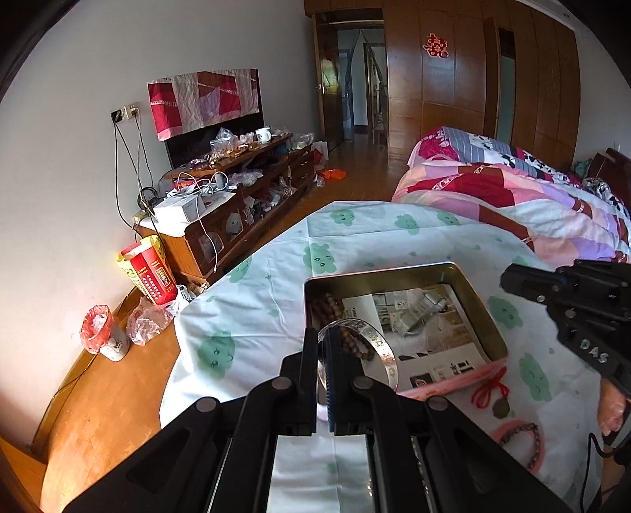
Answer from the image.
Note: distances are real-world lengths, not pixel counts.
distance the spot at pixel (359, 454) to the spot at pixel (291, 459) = 6.0 cm
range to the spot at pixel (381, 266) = 35.6 cm
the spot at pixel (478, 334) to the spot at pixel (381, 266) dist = 17.4 cm
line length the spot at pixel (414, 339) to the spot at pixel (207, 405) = 24.4 cm
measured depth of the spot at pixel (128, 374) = 81.0 cm
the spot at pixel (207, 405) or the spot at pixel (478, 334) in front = The spot at pixel (207, 405)
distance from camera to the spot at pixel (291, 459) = 16.1 cm
